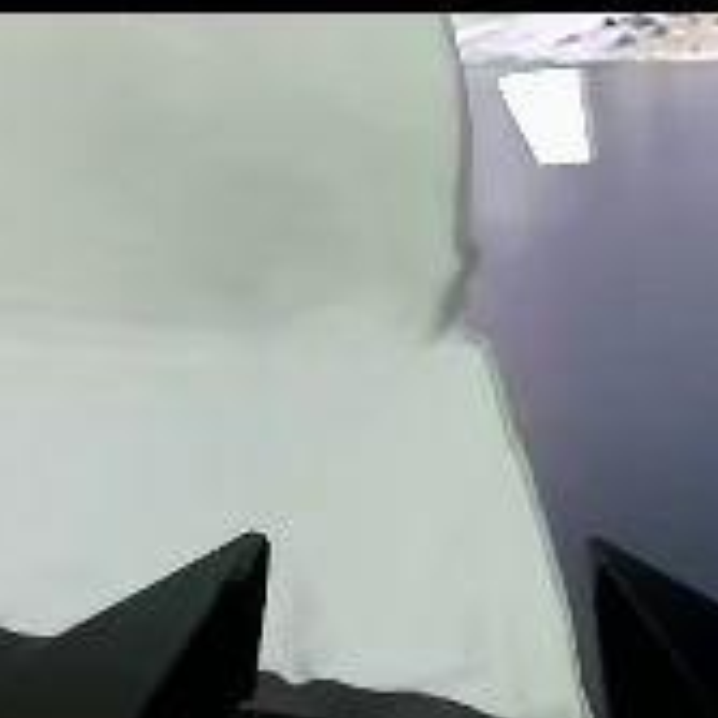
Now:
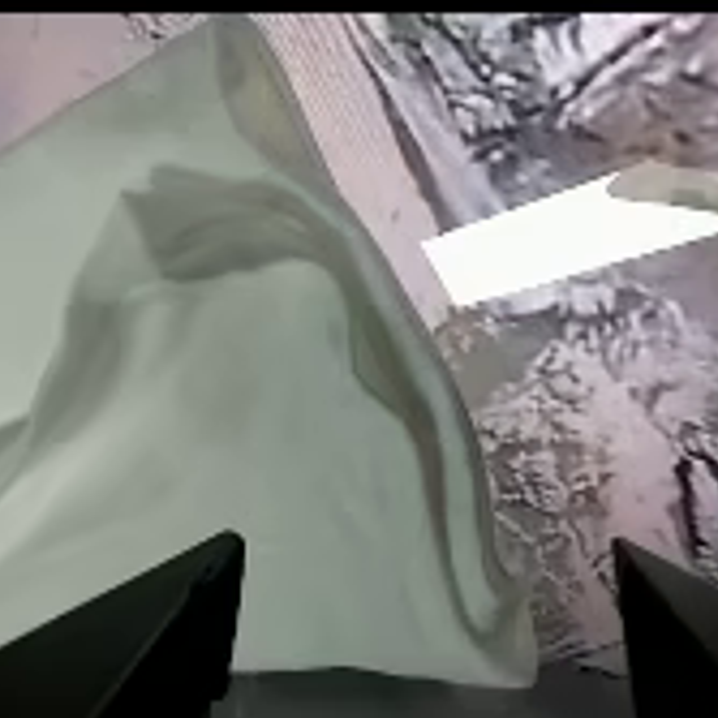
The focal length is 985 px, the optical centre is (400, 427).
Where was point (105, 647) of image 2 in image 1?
on the gripper
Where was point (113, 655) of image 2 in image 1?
on the gripper
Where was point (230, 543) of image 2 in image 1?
on the gripper
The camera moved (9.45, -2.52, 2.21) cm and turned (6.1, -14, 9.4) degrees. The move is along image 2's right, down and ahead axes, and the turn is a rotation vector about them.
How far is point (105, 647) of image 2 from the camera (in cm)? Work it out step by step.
In image 1: it moves with the camera, so can't triangulate
Estimated depth ~ 12.3 cm
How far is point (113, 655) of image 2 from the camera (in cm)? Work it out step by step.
In image 1: it moves with the camera, so can't triangulate
Estimated depth ~ 12.1 cm
